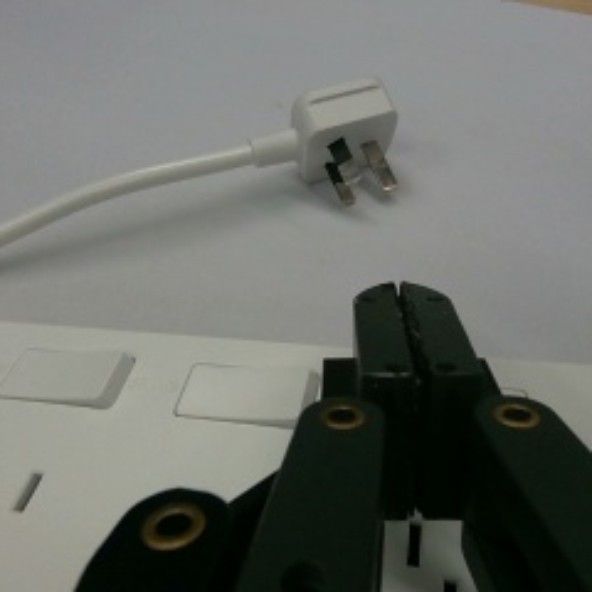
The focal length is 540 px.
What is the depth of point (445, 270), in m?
0.172
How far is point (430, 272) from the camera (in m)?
0.172
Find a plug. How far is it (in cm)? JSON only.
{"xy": [336, 141], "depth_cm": 18.9}
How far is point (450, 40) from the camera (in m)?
0.297
